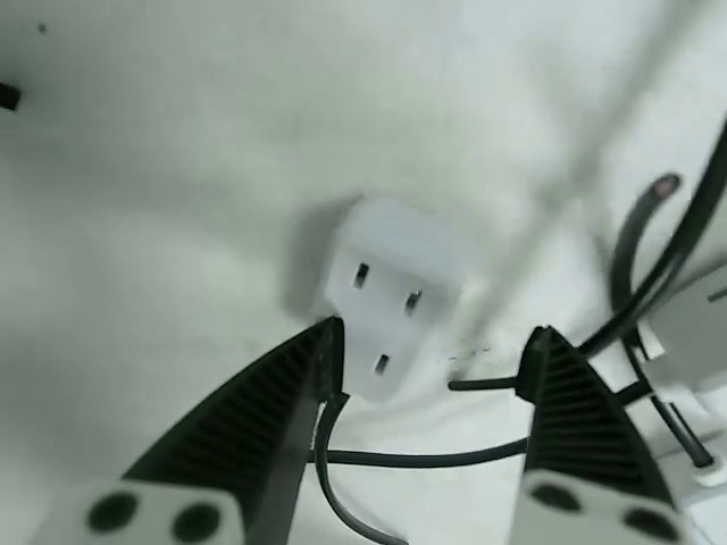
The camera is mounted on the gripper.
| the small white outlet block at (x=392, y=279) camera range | 13.2 cm |
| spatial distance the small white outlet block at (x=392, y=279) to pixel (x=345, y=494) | 11.5 cm |
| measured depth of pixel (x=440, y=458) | 17.2 cm |
